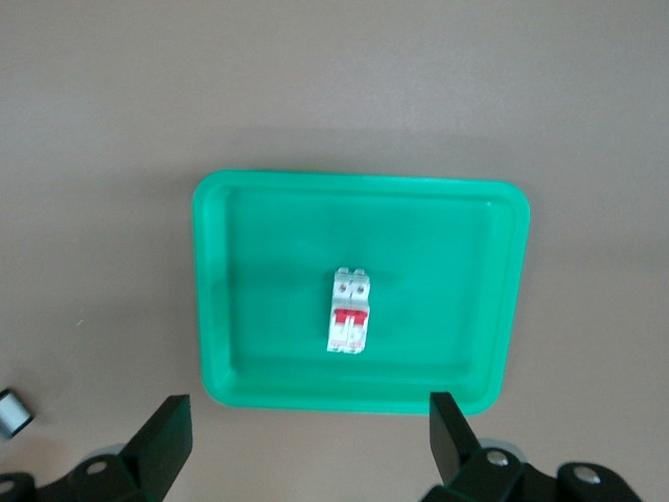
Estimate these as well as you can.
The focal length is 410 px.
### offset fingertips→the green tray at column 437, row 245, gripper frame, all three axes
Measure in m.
0.120 right, then 0.036 up, then 0.273 forward

